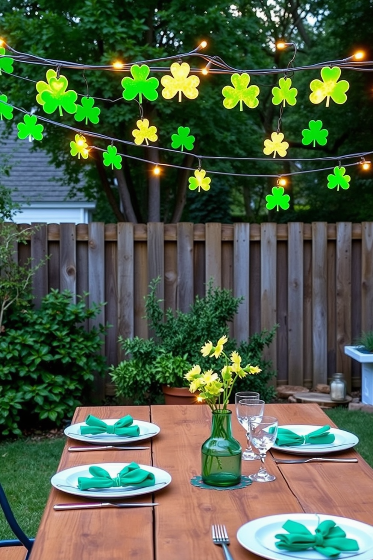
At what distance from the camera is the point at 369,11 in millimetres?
10547

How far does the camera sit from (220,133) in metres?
9.08

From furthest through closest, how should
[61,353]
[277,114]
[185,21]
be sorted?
[277,114], [185,21], [61,353]

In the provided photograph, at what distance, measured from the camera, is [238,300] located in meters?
4.79

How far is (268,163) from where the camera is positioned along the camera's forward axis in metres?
13.2

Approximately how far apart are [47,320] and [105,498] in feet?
10.7

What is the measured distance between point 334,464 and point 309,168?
14.1 metres

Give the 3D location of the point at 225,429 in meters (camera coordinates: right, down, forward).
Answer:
(0.10, 0.38, 1.70)

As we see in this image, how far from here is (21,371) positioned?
4504 millimetres

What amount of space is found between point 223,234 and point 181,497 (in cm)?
394

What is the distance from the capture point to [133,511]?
61.4 inches

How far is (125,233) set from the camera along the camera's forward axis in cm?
533

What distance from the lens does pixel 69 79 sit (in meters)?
7.96

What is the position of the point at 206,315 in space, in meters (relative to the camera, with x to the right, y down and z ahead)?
(0.14, 0.25, 4.64)

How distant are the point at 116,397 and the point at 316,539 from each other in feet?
13.0

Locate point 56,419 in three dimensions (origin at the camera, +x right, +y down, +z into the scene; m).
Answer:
(-0.90, 0.97, 4.62)

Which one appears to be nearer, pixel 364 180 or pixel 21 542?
pixel 21 542

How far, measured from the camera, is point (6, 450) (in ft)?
14.1

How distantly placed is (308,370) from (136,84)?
418cm

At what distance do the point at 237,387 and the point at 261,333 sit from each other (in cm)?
46

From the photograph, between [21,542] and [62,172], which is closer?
[21,542]

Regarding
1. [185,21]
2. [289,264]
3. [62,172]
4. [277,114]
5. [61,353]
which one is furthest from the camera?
[277,114]

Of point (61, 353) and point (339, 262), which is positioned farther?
point (339, 262)
